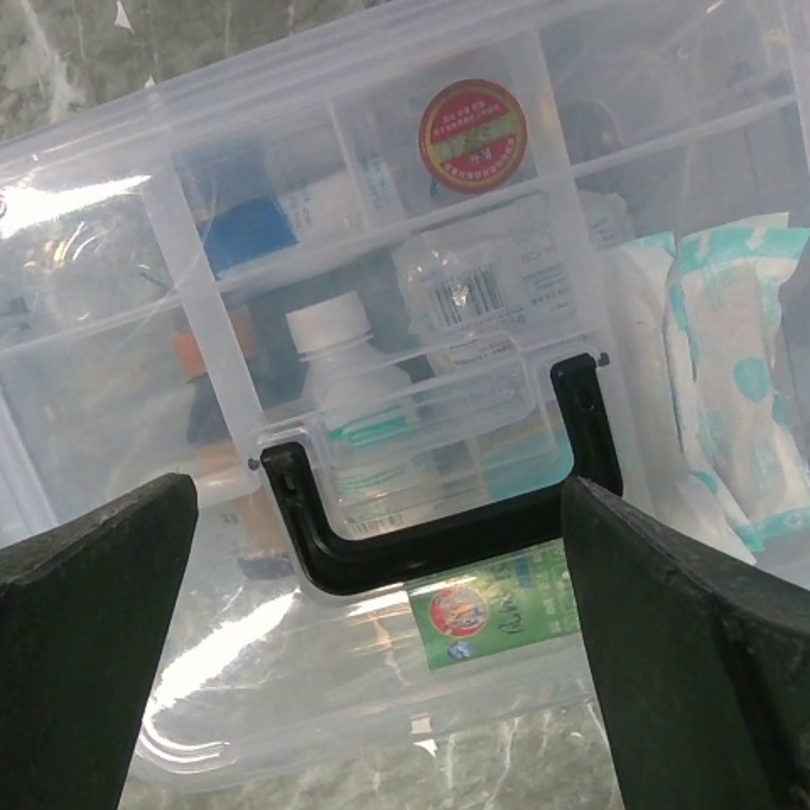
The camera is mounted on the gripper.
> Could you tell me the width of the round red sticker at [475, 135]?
2.3 centimeters
